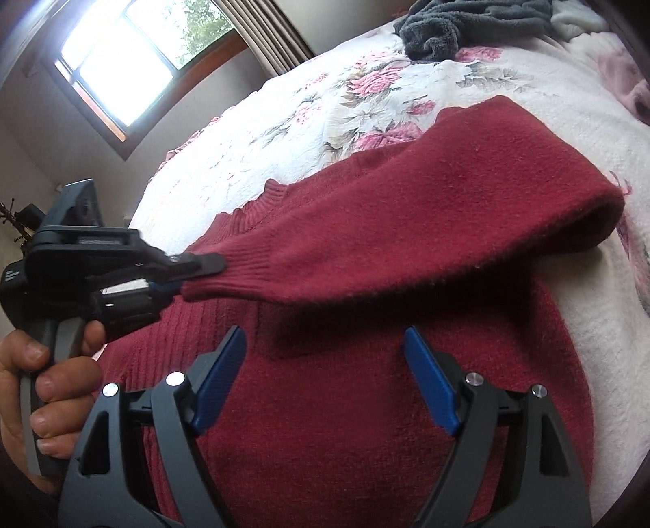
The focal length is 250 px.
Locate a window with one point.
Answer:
[134,53]

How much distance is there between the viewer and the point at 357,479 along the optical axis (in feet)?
0.301

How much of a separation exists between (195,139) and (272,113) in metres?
0.663

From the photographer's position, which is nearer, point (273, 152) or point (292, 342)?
point (292, 342)

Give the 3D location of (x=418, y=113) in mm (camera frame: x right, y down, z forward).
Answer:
(107, -177, 234)

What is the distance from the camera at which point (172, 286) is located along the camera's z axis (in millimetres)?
156

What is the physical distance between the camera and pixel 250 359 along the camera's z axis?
16.9 centimetres

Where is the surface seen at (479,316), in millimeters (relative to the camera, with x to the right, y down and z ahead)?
(77, 25, 107)

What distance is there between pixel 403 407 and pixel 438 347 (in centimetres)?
3.5

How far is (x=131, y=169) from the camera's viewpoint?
156.2 centimetres

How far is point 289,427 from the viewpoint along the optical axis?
0.126 metres

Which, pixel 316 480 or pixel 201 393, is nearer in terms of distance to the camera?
pixel 201 393

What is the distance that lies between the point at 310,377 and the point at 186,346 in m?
0.155

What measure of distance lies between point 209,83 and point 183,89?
0.671 feet

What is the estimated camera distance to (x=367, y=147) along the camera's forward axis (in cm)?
25.5

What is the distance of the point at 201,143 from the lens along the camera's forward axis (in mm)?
871

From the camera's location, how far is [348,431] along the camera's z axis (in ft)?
0.360

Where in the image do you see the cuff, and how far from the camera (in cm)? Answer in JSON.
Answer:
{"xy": [228, 272], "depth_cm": 16.9}

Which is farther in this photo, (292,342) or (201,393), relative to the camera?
(292,342)
